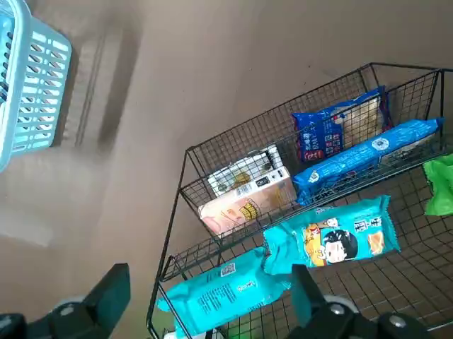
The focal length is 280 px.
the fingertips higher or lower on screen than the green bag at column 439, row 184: Lower.
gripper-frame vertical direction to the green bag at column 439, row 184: Up.
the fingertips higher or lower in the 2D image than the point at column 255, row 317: Higher.
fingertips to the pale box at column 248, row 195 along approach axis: 0.269 m.
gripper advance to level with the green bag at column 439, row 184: 0.086 m.
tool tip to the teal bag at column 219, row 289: 0.116 m.
